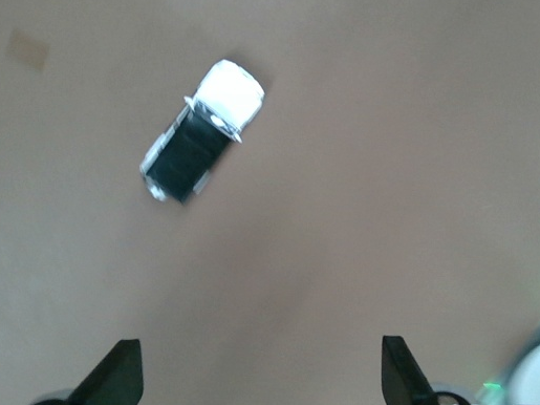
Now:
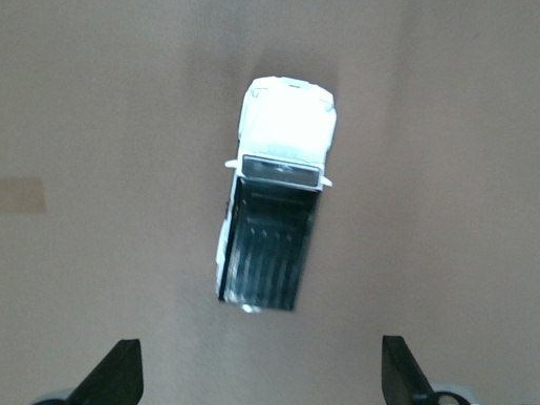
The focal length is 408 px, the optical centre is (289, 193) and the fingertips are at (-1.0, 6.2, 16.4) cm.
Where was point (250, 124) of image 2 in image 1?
[209, 83]
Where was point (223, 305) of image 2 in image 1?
[141, 184]
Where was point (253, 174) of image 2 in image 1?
[198, 112]
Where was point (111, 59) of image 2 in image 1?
[139, 1]
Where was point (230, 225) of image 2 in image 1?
[171, 136]
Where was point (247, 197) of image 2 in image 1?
[189, 123]
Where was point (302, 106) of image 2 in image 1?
[244, 87]
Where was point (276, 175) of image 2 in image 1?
[211, 119]
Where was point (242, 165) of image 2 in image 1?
[194, 104]
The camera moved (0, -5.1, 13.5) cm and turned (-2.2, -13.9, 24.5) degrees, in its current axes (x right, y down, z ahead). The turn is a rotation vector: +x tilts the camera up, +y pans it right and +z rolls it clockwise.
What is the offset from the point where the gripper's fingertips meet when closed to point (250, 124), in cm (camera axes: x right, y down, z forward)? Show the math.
Match in image 1: (209, 83)
Lens distortion: small
Corrected for the turn = (209, 83) rotated by (2.2, 13.9, -24.5) degrees = (265, 92)
Parallax in y = 92 - 124 = -32 px
Pixels from centre = 92 - 193 = -101 px
Depth = (focal length * move down - pixels from centre * move ahead) / parallax = (408 * (-5.1) - (-101) * 13.5) / (-32) = (-2080.8 - (-1363.5)) / (-32) = -717.3 / (-32) = 22.4 cm
Right of the camera = (x - centre x) * depth / focal length = (250 - 289) * 22.4 / 408 = -2.1 cm
Down from the camera = (y - centre y) * depth / focal length = (124 - 193) * 22.4 / 408 = -3.8 cm
From the fingertips = (right, down, depth) - fingertips = (-2.1, -3.8, 22.4) - (-1.0, 6.2, 16.4) = (-1.1, -10.0, 6.0) cm
Between the fingers? no
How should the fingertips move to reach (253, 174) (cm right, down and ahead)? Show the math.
Match in image 1: (198, 112)
Lens distortion: small
Corrected for the turn = (198, 112) rotated by (2.2, 13.9, -24.5) degrees = (267, 122)
Parallax in y = 122 - 174 = -52 px
Pixels from centre = 122 - 193 = -71 px
Depth = (focal length * move down - pixels from centre * move ahead) / parallax = (408 * (-5.1) - (-71) * 13.5) / (-52) = (-2080.8 - (-958.5)) / (-52) = -1122.3 / (-52) = 21.6 cm
Right of the camera = (x - centre x) * depth / focal length = (253 - 289) * 21.6 / 408 = -1.9 cm
Down from the camera = (y - centre y) * depth / focal length = (174 - 193) * 21.6 / 408 = -1.0 cm
From the fingertips = (right, down, depth) - fingertips = (-1.9, -1.0, 21.6) - (-1.0, 6.2, 16.4) = (-0.9, -7.2, 5.2) cm
Between the fingers? no
